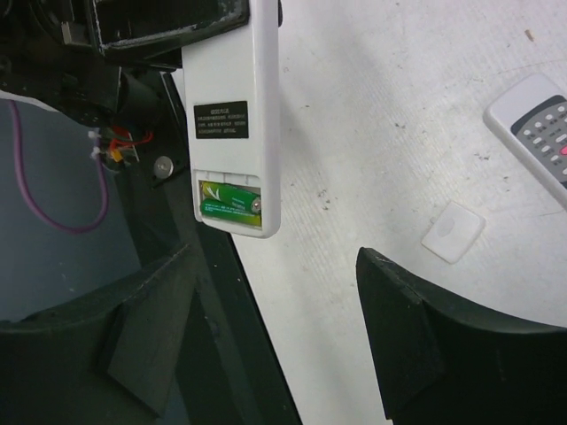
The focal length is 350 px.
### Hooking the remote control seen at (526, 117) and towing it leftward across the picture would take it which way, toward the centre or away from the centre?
toward the centre

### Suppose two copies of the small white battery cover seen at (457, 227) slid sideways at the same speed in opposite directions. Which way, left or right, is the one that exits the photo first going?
right

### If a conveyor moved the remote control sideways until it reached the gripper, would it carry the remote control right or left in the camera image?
left

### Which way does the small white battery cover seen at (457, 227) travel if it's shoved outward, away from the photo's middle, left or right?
right

